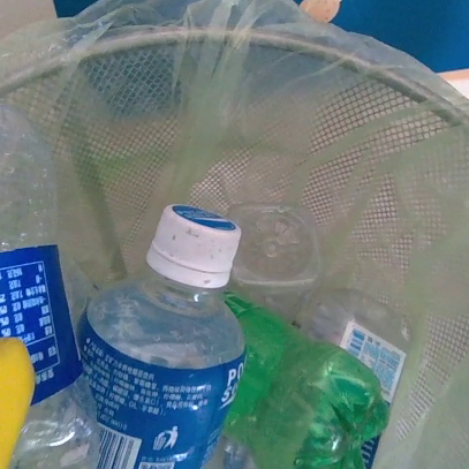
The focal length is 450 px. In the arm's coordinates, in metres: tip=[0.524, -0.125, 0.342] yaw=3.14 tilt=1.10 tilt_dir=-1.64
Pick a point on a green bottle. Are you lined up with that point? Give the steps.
Green bottle: pixel (309, 405)
Where the gripper would land if lowered straight down: (229, 434)
Error right in the image ~ 0.033 m
Error up in the image ~ 0.013 m
Image right, in the arm's axes = (cos(yaw), sin(yaw)) = (cos(3.14), sin(3.14)) = (-1.000, 0.002)
Image up, in the arm's axes = (-sin(yaw), cos(yaw)) = (-0.002, -1.000)
Move = error right * image right + error up * image up = 0.033 * (-1.000, 0.002) + 0.013 * (-0.002, -1.000) = (-0.033, -0.013) m
Goal = tip + move = (0.524, -0.125) + (-0.033, -0.013) = (0.491, -0.138) m
Length of the move = sqrt((-0.033)**2 + (-0.013)**2) = 0.035 m
Lined up (within 0.02 m)? 0.035 >= 0.02, so no
